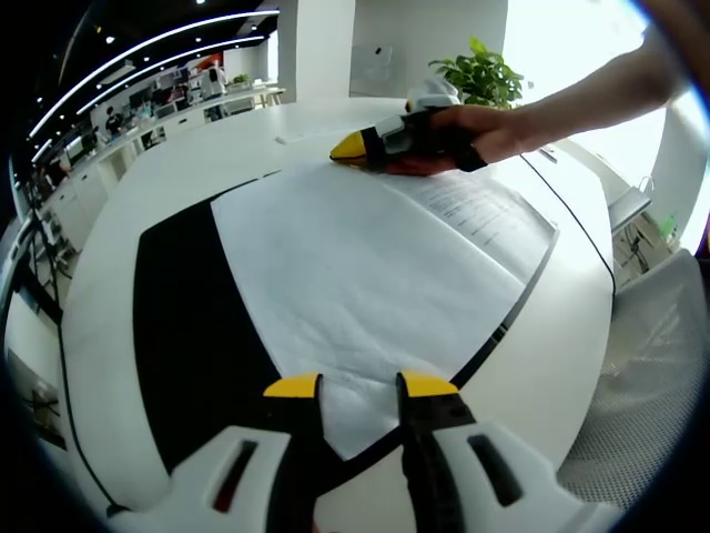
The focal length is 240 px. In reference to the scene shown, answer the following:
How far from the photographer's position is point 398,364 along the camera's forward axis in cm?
12.7

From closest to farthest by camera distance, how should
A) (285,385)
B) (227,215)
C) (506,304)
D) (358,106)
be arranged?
(285,385), (506,304), (227,215), (358,106)

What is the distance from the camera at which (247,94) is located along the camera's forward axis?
1668 mm

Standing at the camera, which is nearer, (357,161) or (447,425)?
(447,425)

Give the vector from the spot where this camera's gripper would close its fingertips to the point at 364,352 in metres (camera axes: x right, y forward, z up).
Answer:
(0.000, 0.016, 0.007)

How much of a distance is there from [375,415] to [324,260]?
0.386ft

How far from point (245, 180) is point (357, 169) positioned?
0.154 meters

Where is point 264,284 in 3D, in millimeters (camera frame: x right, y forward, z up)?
(-69, 163, -14)

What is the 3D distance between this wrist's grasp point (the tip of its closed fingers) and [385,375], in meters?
0.014

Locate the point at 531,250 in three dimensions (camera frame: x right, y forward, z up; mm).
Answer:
(183, 198, 16)

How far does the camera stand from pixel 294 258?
18.2 cm

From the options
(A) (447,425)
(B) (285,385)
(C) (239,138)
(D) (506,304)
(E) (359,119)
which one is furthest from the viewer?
(E) (359,119)

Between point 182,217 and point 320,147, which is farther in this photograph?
point 320,147

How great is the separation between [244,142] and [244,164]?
0.144m

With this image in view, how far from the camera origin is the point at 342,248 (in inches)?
7.45

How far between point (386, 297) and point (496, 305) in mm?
86

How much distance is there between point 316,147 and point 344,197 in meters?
0.193

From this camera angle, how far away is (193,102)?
2680 mm

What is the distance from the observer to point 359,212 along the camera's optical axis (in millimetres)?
221

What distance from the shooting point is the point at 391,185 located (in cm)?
25.3

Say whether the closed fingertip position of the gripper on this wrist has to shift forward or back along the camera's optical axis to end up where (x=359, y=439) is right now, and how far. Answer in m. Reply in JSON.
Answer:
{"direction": "back", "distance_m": 0.018}

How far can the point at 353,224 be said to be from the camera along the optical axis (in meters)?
0.209

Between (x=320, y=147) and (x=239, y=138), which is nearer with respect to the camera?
(x=320, y=147)

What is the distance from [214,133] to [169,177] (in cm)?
28.7

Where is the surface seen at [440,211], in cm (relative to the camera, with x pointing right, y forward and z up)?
(8.4, 22.6, 5.6)

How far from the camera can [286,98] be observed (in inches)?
87.17

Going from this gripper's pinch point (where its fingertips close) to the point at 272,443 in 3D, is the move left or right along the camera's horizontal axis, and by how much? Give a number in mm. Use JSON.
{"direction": "left", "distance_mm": 30}
